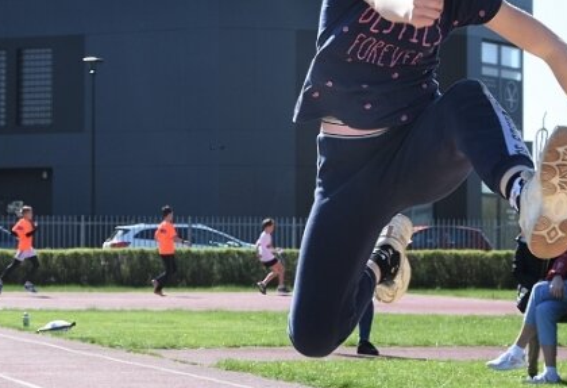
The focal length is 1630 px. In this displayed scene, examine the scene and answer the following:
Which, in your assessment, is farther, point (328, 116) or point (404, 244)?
point (404, 244)

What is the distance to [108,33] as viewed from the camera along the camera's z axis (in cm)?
6044

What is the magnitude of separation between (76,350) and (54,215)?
41943mm

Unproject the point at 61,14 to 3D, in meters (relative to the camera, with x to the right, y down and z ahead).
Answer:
(-8.30, -6.72, 61.59)

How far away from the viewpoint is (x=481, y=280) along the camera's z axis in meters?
43.8

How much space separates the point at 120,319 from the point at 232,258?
667 inches

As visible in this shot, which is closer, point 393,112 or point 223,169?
point 393,112

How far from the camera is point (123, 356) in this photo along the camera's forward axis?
60.5ft

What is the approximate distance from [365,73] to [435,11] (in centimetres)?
136

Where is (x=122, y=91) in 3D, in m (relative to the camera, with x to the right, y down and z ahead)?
(-5.86, -3.73, 59.70)

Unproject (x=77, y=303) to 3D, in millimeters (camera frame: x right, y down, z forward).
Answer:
(-4165, 2217, 33250)

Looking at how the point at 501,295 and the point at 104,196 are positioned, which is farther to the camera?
the point at 104,196

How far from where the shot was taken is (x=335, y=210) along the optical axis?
21.9 ft

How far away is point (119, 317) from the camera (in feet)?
89.9

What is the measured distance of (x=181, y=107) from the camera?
58625 millimetres

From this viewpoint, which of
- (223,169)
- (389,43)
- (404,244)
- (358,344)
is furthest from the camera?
(223,169)

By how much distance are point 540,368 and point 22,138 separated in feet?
157

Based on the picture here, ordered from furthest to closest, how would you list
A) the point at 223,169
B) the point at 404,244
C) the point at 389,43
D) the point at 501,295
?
the point at 223,169
the point at 501,295
the point at 404,244
the point at 389,43

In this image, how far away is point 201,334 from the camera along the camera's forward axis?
22.2 meters

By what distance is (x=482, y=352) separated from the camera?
19.4 meters

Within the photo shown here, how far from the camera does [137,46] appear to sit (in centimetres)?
5997

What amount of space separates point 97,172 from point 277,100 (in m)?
7.21

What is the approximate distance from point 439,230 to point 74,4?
68.4 feet
